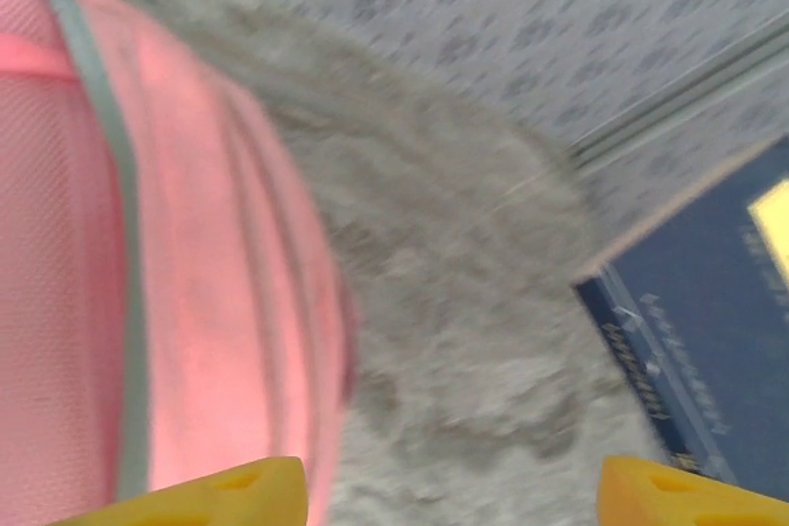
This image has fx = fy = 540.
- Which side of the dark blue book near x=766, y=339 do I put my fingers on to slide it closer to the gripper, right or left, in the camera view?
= right
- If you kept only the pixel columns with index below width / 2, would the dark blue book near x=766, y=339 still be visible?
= no
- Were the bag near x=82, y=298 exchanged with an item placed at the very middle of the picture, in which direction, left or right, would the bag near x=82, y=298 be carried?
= right
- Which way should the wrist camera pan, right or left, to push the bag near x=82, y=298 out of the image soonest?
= right
